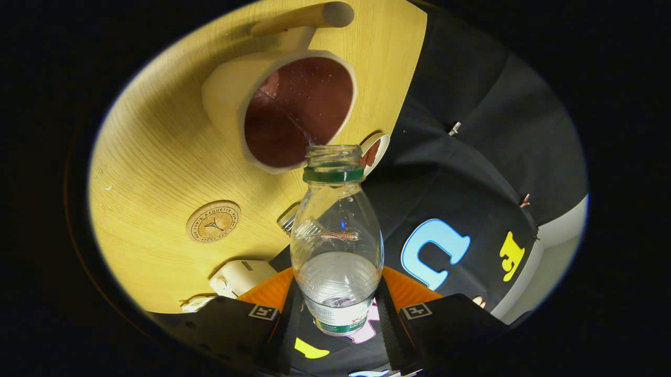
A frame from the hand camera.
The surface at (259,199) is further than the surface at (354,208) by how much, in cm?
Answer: 18.7 centimeters
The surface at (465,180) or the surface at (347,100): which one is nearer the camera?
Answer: The surface at (347,100)
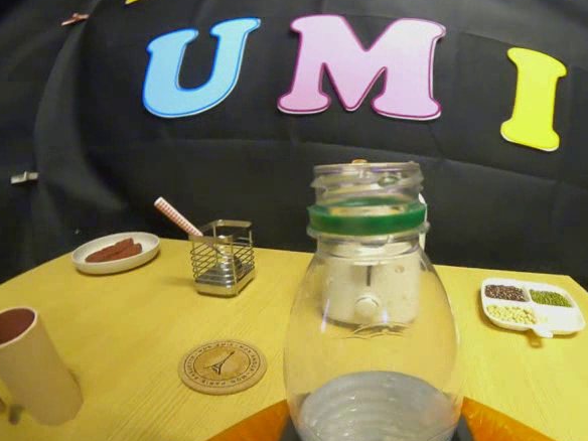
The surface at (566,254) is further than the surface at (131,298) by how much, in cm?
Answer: 13.6 centimeters
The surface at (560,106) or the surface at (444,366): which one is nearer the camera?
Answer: The surface at (444,366)
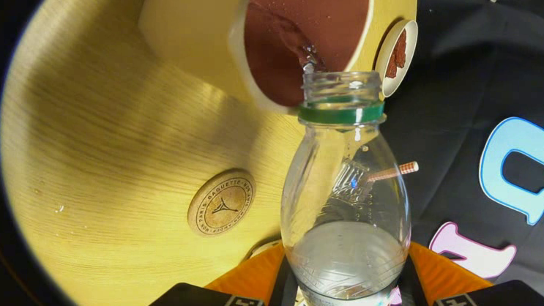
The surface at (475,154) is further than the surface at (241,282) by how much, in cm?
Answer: 36.3 centimeters
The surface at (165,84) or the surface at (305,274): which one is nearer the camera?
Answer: The surface at (305,274)
